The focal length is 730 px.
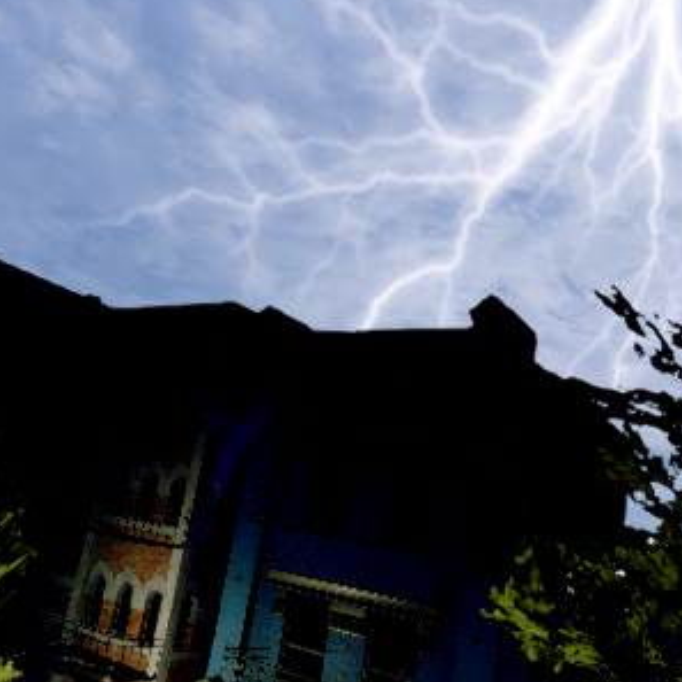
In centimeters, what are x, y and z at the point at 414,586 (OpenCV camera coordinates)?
(122, 415, 1251)

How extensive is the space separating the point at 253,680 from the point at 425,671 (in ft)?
11.9

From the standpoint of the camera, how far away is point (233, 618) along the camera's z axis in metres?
14.1

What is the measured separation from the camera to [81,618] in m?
16.9

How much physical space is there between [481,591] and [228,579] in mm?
5296

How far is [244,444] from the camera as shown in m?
17.4

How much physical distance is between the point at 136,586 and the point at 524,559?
11142 mm

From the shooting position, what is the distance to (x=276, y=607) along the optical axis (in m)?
13.8

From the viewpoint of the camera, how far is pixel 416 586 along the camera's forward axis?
492 inches

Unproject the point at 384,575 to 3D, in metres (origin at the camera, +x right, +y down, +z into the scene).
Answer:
(0.73, 4.07, 12.88)

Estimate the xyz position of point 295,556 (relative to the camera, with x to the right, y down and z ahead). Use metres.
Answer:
(-0.92, 4.10, 14.01)

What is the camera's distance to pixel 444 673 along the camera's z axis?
464 inches

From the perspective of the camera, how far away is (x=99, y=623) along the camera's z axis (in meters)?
16.5

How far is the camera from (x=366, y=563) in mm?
13140

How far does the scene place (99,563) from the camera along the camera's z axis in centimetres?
1705

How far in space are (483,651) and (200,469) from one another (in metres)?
7.34
